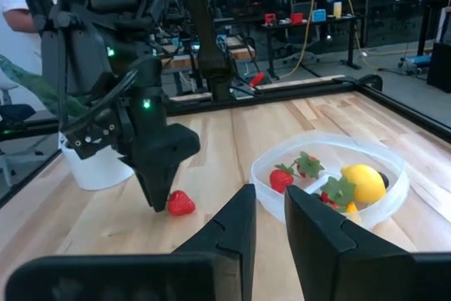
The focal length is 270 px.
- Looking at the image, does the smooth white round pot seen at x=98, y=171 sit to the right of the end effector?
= No.
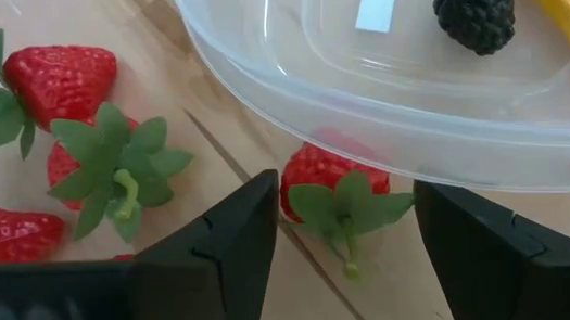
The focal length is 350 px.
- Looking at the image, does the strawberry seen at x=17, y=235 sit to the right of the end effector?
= No.
